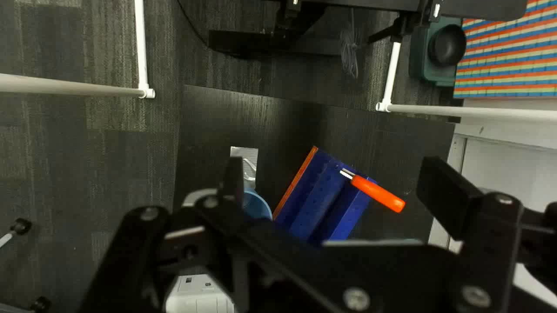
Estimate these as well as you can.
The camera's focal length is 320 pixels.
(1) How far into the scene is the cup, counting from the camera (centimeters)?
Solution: 56.1 centimeters
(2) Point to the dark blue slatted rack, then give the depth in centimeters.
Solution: (316, 204), 57.7 centimeters
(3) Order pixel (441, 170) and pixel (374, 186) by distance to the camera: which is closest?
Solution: pixel (441, 170)
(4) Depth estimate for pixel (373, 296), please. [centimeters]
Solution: 7.2 centimeters
